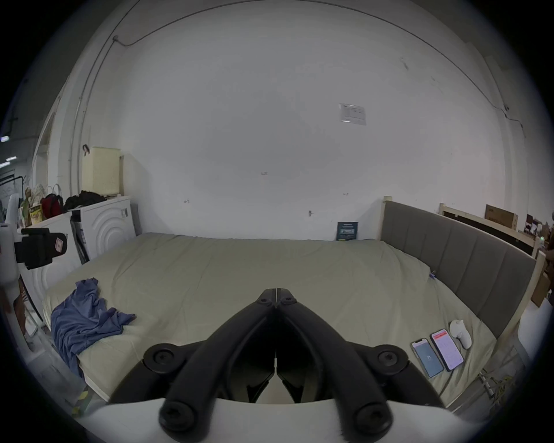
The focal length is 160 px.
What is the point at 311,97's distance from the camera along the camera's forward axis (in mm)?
992

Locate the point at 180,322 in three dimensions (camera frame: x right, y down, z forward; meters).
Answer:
(-0.304, 0.317, 0.394)

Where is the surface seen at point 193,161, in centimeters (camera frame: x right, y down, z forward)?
(-66.1, -47.7, 113.1)

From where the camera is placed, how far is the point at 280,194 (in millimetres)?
1178

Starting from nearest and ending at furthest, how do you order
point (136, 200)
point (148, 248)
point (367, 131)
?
point (148, 248)
point (367, 131)
point (136, 200)

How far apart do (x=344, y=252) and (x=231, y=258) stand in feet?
2.149

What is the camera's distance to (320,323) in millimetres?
68

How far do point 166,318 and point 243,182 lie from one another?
98.5 centimetres

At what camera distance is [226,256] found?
0.872 m

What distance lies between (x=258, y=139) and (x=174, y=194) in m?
0.827

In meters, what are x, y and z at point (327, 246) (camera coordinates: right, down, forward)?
(0.324, 0.160, 1.019)

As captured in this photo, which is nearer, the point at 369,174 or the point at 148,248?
the point at 148,248

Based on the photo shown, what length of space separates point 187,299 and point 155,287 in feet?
0.588

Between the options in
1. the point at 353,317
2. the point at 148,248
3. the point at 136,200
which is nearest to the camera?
the point at 353,317

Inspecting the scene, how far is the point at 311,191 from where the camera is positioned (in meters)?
1.167

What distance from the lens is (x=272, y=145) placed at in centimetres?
109.6

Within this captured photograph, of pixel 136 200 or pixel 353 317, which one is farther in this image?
pixel 136 200

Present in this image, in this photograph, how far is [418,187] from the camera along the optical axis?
43.28 inches

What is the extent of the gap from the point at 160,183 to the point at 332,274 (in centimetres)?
147.4

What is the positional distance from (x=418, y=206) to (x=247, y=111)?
5.503 ft

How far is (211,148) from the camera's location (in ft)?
3.632

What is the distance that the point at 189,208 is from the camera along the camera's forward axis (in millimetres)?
1221

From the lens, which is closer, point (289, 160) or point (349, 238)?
point (289, 160)
